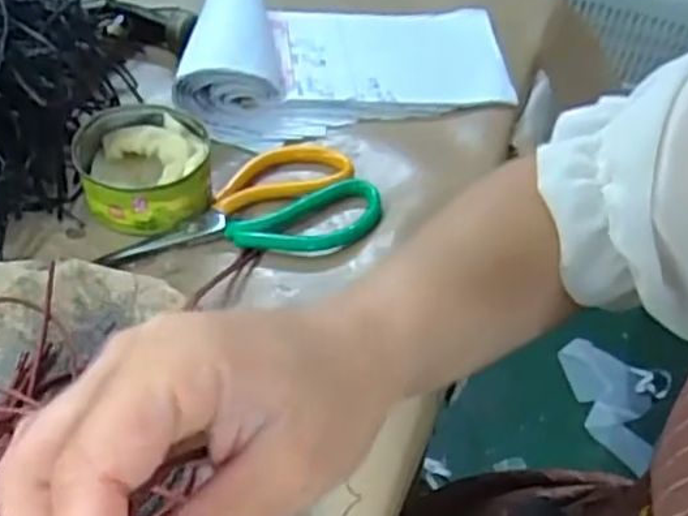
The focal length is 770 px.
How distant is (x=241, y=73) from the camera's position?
54.0 cm

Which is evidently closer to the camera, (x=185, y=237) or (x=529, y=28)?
(x=185, y=237)

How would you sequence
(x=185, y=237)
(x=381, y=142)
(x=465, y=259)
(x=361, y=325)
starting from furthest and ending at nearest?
(x=381, y=142), (x=185, y=237), (x=465, y=259), (x=361, y=325)

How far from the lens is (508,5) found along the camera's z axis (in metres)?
0.688

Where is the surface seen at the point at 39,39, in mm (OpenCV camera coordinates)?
(-171, -122, 452)

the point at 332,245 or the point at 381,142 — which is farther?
the point at 381,142

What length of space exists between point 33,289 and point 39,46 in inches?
5.42

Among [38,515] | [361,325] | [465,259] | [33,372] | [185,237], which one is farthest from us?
[185,237]

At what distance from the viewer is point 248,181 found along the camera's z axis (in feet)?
1.714

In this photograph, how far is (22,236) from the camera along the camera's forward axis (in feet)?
1.562

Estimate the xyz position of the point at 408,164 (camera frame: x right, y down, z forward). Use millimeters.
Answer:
(46, -65, 552)

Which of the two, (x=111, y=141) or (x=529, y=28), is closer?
(x=111, y=141)

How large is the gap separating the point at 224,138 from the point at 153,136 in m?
0.059

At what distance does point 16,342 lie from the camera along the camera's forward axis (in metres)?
0.407

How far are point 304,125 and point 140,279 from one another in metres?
0.184

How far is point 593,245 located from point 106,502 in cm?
25.0

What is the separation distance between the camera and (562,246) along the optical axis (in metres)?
0.345

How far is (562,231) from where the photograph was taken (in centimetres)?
34.5

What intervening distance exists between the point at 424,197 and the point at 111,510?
0.378 metres

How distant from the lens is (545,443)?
1.146 m

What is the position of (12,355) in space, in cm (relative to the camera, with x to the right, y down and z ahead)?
(-17.1, 5.0, 40.1)

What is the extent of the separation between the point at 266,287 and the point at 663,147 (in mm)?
241

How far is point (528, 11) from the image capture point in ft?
2.273
